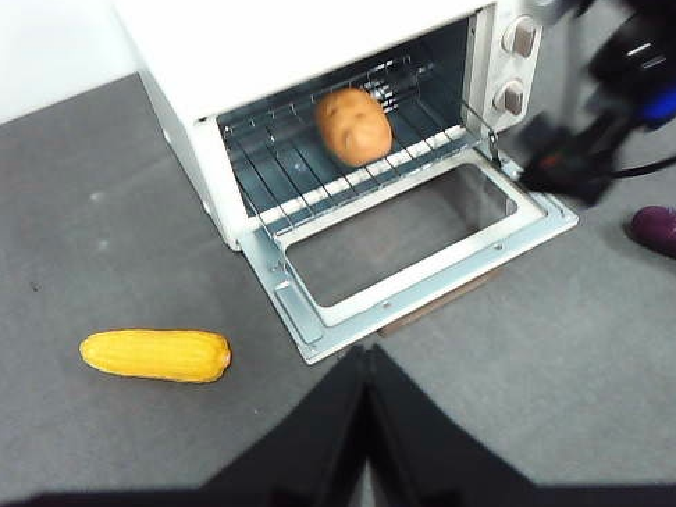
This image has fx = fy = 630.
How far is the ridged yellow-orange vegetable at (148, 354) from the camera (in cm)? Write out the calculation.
Actual size: about 13.5 cm
Edge pixels: (81, 353), (229, 357)
Size in the image = sqrt((229 - 81)^2 + (357 - 353)^2) = 148 px
Distance = focal length * actual size / size in the image = 630 * 13.5 / 148 = 57.5 cm
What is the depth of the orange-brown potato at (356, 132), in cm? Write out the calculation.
Actual size: about 7.9 cm
Edge pixels: (336, 92), (371, 161)
Size in the image = sqrt((371 - 336)^2 + (161 - 92)^2) = 77 px
Distance = focal length * actual size / size in the image = 630 * 7.9 / 77 = 64.6 cm
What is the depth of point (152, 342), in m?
0.56
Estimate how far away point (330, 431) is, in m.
0.09
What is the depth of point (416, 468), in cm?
8.2
